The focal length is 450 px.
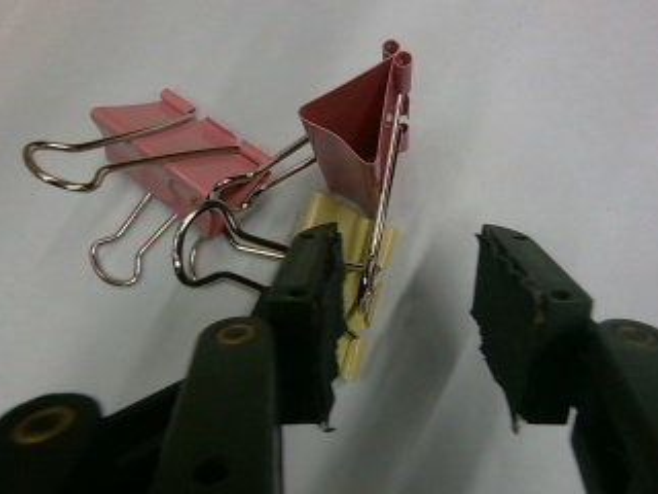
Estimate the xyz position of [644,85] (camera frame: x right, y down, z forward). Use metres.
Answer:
(0.095, -0.049, 0.126)

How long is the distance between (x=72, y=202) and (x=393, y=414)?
11.5cm

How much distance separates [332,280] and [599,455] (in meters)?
0.05

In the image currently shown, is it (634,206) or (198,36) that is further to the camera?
(198,36)

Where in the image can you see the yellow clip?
[350,278]

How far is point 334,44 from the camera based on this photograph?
0.14 metres

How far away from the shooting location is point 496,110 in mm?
131

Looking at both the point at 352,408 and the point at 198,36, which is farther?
the point at 198,36

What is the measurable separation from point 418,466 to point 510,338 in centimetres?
5.4

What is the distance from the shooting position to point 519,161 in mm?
127

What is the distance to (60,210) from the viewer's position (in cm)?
14.4

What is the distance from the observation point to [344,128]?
99mm

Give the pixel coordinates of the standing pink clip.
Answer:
[358,138]

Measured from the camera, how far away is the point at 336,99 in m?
0.09

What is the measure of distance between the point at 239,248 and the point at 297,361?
2.58 inches

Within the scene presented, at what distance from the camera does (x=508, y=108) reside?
13.1 cm

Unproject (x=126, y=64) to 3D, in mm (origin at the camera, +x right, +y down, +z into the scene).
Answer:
(-66, -60, 152)

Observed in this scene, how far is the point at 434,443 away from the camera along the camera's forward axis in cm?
11.4
